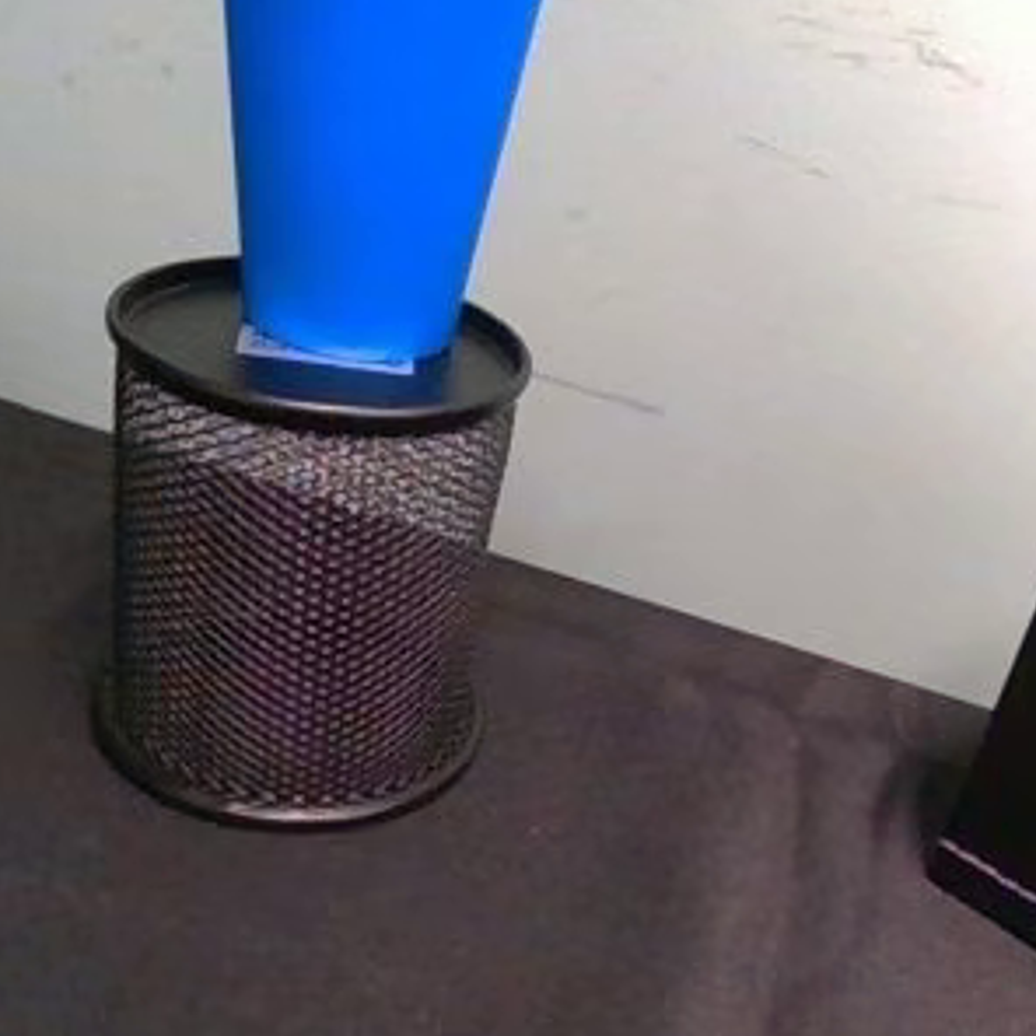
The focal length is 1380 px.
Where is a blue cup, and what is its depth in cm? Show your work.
Position in the image: (379, 8)
Edges: (232, 96), (498, 156)
Size in pixels = √((498 - 232)² + (156 - 96)²) = 273 px
True size ≈ 5.0 cm
Distance from the camera = focal length · true size / size in pixels = 1380 · 5.0 / 273 = 25.3 cm
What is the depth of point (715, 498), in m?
0.68
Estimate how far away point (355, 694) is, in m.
0.29
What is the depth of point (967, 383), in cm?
61.7
